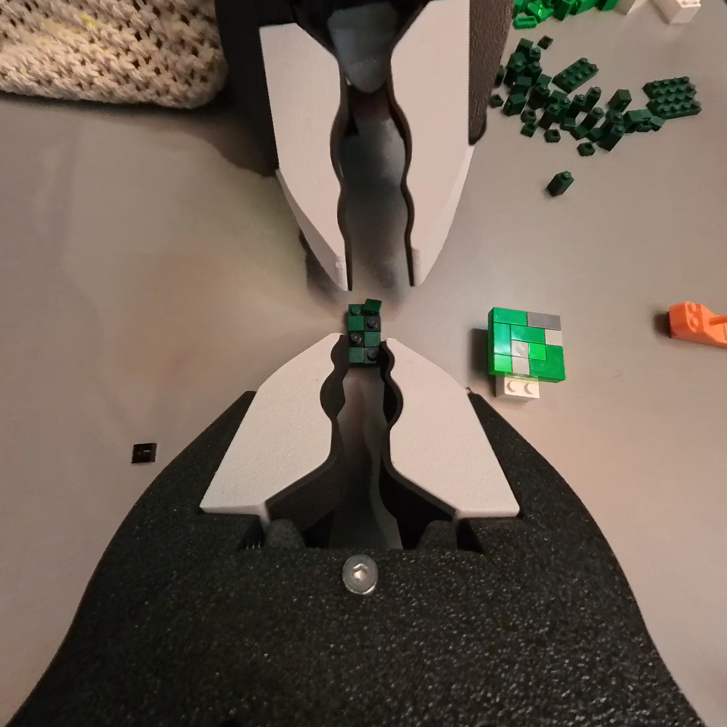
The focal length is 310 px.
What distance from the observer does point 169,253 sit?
166 millimetres

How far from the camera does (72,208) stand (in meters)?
0.17

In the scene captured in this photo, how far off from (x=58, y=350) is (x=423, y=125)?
0.628 ft

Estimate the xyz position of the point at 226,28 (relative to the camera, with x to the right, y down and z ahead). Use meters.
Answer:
(-0.047, -0.115, 0.104)

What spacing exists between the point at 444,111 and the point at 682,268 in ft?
0.56

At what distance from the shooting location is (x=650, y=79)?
221mm

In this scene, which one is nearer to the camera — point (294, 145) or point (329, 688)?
point (329, 688)

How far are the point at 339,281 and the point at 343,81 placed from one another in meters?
0.07

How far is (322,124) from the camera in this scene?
11.3cm

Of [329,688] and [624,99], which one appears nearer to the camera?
[329,688]

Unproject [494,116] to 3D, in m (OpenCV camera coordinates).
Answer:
(0.088, -0.166, 0.205)

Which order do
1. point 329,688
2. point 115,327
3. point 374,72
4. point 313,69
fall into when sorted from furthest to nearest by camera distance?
1. point 115,327
2. point 374,72
3. point 313,69
4. point 329,688

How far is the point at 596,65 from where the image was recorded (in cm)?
21.6

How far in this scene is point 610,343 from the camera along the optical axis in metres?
0.16

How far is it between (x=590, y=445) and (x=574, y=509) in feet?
0.34

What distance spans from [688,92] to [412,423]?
32.5 cm

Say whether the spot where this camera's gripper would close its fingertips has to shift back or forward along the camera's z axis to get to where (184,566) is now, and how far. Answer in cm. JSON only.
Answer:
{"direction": "back", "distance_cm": 9.0}

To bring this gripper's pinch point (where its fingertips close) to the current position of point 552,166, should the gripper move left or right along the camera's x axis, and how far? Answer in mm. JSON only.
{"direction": "right", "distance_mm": 120}

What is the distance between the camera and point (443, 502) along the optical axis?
0.06 meters

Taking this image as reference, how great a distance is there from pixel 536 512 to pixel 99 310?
20.1cm

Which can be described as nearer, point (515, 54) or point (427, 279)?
point (427, 279)

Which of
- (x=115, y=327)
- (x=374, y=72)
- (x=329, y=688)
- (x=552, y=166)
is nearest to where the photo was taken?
(x=329, y=688)

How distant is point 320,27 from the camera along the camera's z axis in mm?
112

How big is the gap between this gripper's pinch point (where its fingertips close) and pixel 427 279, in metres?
0.06

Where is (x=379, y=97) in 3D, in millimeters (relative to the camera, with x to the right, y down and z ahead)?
(8, -127, 146)

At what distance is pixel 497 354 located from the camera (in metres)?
0.14

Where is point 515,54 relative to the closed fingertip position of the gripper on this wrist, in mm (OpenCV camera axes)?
(105, -204, 68)
